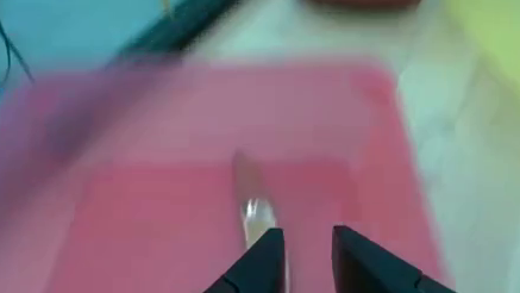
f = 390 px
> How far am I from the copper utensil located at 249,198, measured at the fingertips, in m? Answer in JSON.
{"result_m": 0.109}
